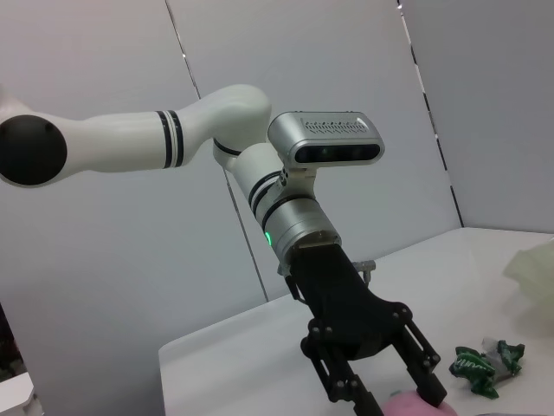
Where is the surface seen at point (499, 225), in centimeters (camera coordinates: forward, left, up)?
(91.2, -37.3, -2.9)

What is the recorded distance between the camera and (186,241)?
0.885m

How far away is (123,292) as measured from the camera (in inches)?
33.88

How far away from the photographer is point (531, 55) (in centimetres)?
71.3

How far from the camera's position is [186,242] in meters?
0.885

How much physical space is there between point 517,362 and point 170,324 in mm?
589

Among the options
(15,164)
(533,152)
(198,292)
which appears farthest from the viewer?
(198,292)

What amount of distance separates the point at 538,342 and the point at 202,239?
55.5 centimetres

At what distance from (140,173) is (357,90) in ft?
1.336

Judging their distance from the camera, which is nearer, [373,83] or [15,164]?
[15,164]

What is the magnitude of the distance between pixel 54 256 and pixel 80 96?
255 mm

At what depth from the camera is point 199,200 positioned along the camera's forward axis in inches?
34.94

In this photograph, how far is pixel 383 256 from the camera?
3.192 ft

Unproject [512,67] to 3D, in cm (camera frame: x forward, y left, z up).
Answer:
(75.4, -32.6, 20.2)

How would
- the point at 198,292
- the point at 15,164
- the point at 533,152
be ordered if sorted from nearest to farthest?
the point at 15,164, the point at 533,152, the point at 198,292

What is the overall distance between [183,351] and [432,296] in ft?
1.227

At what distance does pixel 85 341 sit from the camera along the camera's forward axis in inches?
33.30

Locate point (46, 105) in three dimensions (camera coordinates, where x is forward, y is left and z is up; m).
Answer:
(0.816, 0.364, 0.160)

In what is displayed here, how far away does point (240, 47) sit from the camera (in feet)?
2.915

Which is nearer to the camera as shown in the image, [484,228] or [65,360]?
[65,360]

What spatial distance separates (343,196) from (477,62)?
12.14 inches

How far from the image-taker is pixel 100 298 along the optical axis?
0.851 meters

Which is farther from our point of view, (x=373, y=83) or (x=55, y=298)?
(x=373, y=83)
